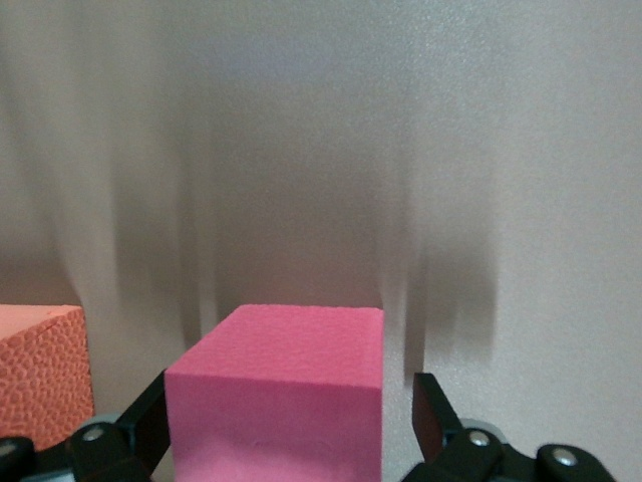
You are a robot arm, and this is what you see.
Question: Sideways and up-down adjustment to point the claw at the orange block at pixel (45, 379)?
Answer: 10.2 cm left and 0.9 cm up

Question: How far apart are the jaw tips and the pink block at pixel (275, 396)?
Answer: Around 6.7 cm

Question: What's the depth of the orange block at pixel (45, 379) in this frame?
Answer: Around 15.5 cm

